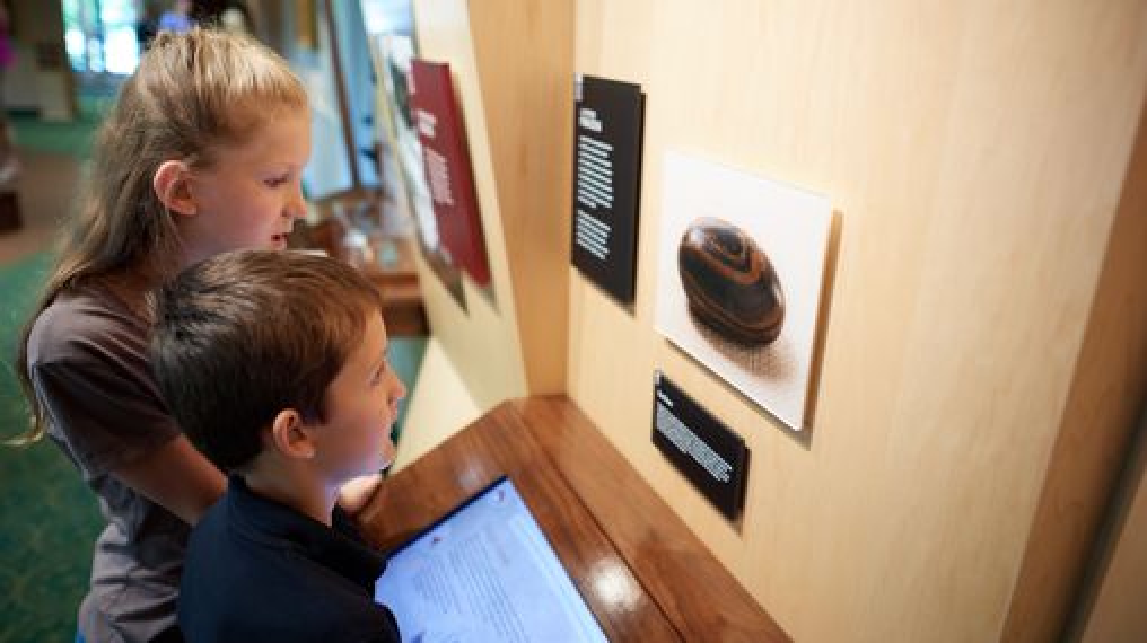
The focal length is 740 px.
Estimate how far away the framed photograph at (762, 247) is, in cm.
88.3
